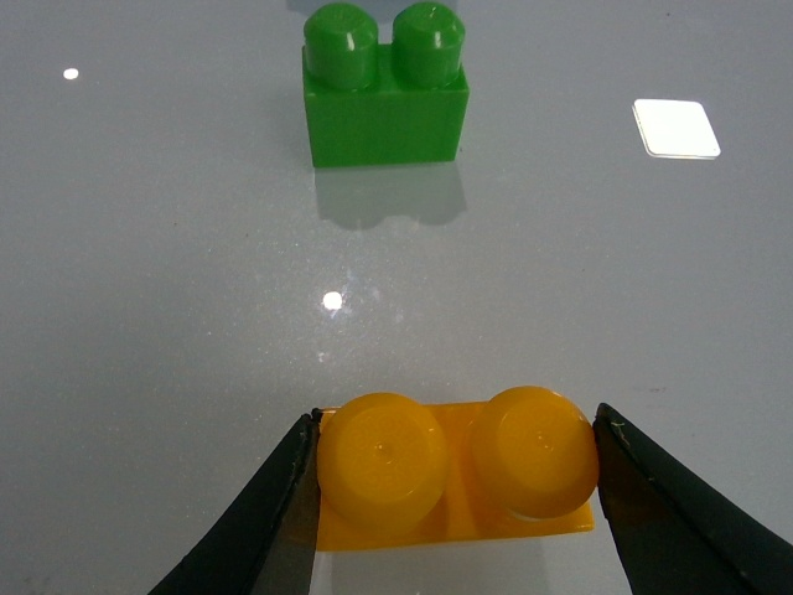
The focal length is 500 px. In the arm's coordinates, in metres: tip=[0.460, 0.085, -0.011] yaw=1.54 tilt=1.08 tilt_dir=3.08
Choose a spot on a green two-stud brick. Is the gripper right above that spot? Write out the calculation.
Green two-stud brick: at (388, 92)
Spot straight below the gripper: (440, 409)
Error right in the picture ≈ -0.012 m
Error up in the picture ≈ 0.131 m
Picture right, in the arm's axes = (cos(yaw), sin(yaw)) = (cos(1.54), sin(1.54)) = (0.031, 1.000)
Picture up, in the arm's axes = (-sin(yaw), cos(yaw)) = (-1.000, 0.031)
Move = error right · picture right + error up · picture up = -0.012 · (0.031, 1.000) + 0.131 · (-1.000, 0.031) = (-0.131, -0.008) m
Target = tip + move = (0.460, 0.085) + (-0.131, -0.008) = (0.329, 0.077) m
Distance to move = √((-0.131)² + (-0.008)²) = 0.131 m
Lined up (within 0.02 m)? 0.131 ≥ 0.02, so no
